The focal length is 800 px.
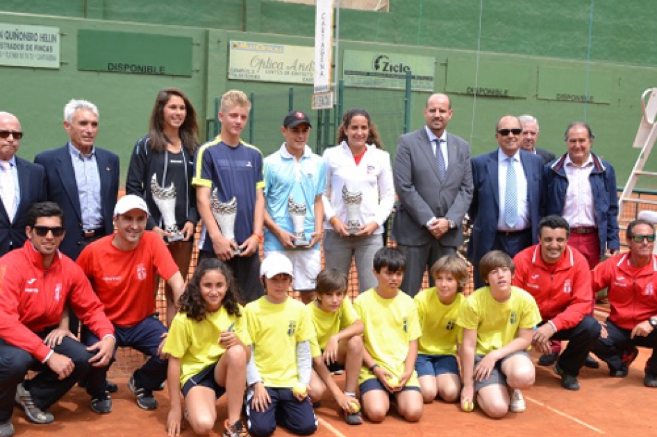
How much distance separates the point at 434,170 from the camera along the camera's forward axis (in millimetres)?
6266

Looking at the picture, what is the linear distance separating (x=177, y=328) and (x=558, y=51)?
2009 centimetres

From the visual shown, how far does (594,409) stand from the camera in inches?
218

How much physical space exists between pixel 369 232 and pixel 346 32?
15931mm

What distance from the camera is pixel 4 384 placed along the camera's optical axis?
15.1 feet

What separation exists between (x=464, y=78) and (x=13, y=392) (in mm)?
18307

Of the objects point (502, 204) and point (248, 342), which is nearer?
point (248, 342)

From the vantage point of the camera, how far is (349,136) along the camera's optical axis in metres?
6.13

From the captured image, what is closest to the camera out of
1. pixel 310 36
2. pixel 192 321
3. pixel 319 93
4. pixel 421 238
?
pixel 192 321

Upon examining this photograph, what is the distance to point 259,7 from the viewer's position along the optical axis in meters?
20.5

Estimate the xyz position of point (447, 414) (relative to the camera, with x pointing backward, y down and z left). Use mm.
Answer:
(-5336, 1309, -795)

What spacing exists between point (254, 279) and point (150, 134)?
127 centimetres

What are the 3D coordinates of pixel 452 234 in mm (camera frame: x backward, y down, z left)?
(-6238, 122, -967)

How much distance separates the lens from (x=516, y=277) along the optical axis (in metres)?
6.16

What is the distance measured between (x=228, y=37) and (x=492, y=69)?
7.27 meters

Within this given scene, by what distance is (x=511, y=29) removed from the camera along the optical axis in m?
22.4

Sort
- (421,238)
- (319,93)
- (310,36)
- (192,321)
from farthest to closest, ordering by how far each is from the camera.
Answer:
1. (310,36)
2. (319,93)
3. (421,238)
4. (192,321)

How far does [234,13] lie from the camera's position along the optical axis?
20.4 meters

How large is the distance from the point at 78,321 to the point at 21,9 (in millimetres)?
14813

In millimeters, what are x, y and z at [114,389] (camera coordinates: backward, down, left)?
(-5539, 1186, 1479)

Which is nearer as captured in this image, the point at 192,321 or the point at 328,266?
the point at 192,321

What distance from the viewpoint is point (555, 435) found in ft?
16.4

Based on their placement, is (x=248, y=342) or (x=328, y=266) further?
(x=328, y=266)
